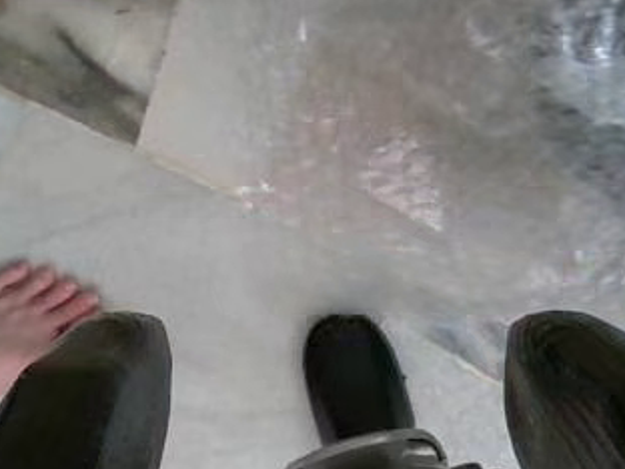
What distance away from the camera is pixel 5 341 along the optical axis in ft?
2.004

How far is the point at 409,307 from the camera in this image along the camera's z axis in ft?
2.011

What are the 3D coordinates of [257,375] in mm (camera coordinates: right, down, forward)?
(-44, 109, 621)

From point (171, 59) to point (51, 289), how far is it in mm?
206

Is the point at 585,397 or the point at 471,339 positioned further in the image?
the point at 471,339

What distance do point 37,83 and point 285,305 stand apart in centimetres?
26.9

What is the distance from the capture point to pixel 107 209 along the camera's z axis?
63.9 cm

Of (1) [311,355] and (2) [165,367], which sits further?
(1) [311,355]

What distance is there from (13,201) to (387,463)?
0.478 m

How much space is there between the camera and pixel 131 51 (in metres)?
0.641

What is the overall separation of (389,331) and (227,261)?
13.6cm

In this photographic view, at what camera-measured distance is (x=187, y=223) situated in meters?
0.632

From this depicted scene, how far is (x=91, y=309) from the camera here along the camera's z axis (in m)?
0.634

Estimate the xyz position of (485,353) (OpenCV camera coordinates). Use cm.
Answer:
(12.8, 8.9, 60.7)

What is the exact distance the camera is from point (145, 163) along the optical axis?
25.08 inches

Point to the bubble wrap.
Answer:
(513, 101)

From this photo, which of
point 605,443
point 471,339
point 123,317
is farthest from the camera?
point 471,339

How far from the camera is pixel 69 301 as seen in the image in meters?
0.631
